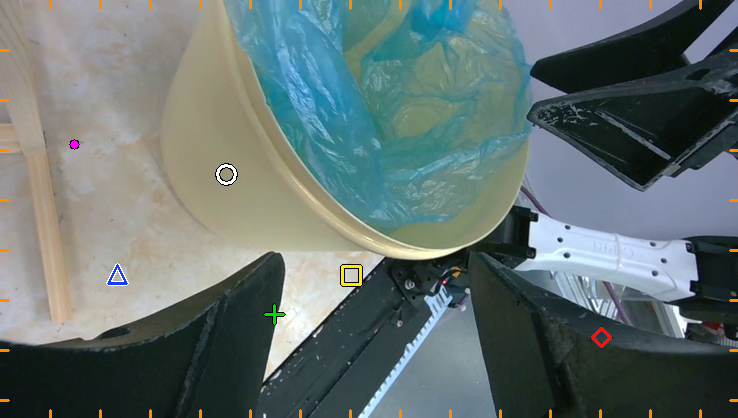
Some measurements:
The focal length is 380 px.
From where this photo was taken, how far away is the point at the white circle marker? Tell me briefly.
It's about 0.222 m away.

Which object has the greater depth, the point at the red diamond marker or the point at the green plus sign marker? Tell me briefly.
The farther one is the point at the green plus sign marker.

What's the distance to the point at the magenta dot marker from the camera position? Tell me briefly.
Looks like 0.308 m.

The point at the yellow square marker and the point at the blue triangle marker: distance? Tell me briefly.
That's roughly 0.244 m.

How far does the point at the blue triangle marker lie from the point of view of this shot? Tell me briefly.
Approximately 0.316 m.

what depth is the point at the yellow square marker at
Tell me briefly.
The point at the yellow square marker sits about 0.468 m away.

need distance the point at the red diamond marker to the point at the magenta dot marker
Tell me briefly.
Best guess: 0.385 m.

